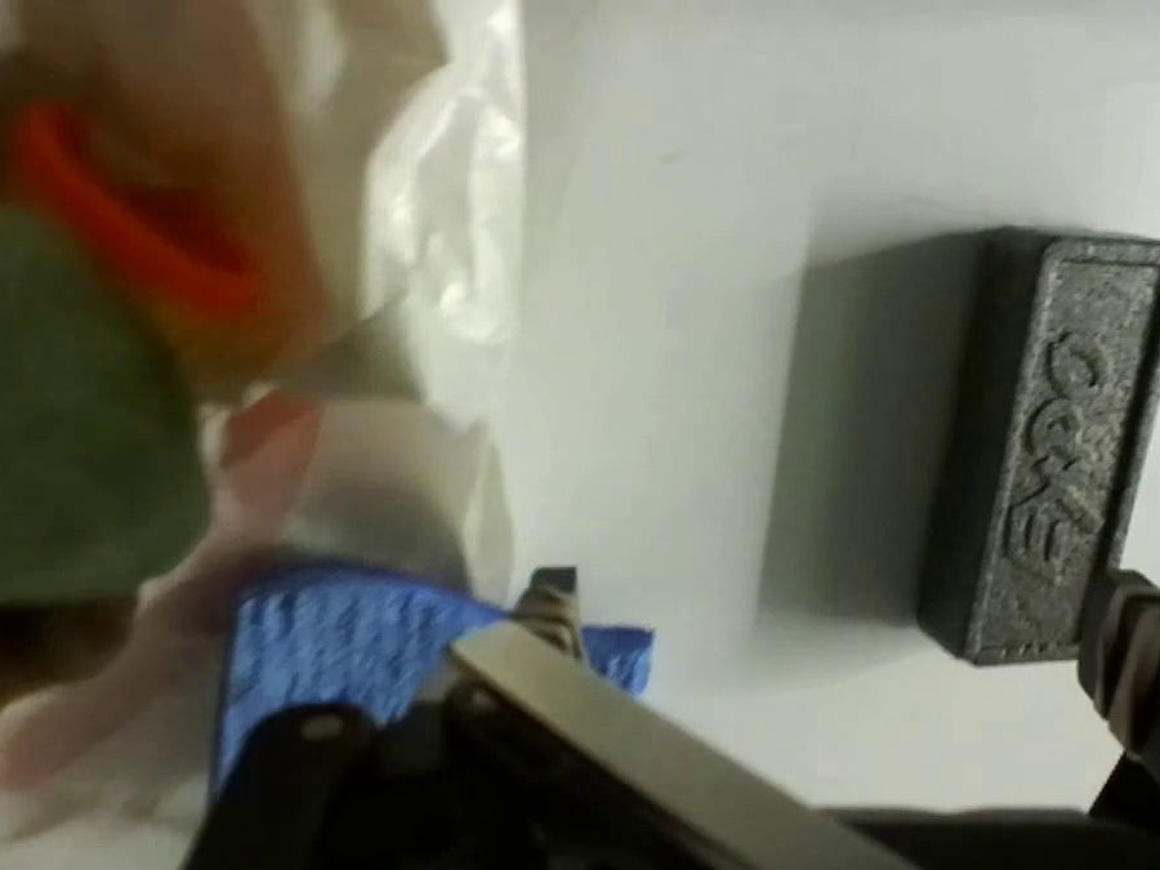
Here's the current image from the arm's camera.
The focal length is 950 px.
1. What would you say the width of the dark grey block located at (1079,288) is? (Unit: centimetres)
The dark grey block located at (1079,288): about 5.3 cm.
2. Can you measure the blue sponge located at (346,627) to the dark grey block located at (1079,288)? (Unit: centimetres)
I get 21.1 cm.
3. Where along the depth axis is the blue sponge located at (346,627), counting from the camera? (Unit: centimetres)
The camera is 23.4 cm from the blue sponge located at (346,627).
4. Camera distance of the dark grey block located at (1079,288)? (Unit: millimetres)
Roughly 255 mm from the viewpoint.
